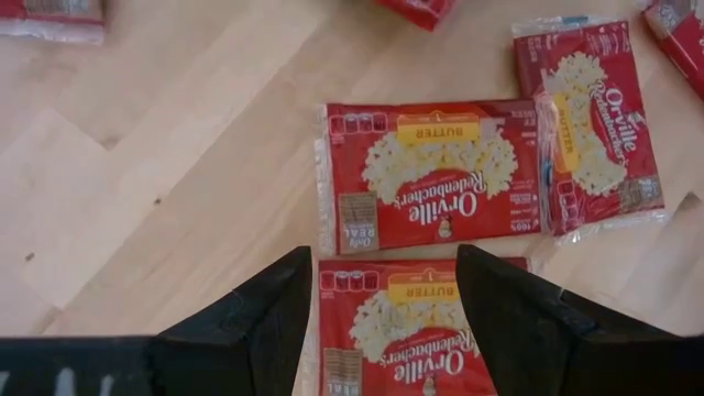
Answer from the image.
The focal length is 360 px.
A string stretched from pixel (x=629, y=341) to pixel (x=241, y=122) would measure 244 mm.
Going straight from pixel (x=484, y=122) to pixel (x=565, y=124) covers 73 mm.
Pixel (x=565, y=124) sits 279 mm from the camera.
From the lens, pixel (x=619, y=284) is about 299 mm away.
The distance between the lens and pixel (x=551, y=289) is 74 mm.
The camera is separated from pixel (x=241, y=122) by 249 mm.
